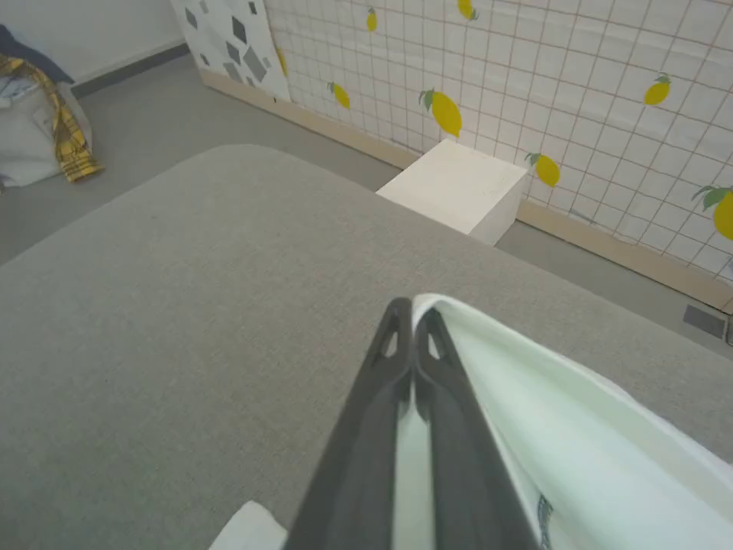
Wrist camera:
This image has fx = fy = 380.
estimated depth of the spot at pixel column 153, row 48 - 167.8 cm
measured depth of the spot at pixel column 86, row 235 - 43.8 cm
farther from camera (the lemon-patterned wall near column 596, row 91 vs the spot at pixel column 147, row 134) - The spot at pixel column 147, row 134
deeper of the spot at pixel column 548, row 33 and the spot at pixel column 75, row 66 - The spot at pixel column 75, row 66
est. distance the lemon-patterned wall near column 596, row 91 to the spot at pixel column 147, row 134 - 135.9 cm
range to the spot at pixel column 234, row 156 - 53.1 cm
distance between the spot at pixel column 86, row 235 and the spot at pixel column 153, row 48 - 167.4 cm
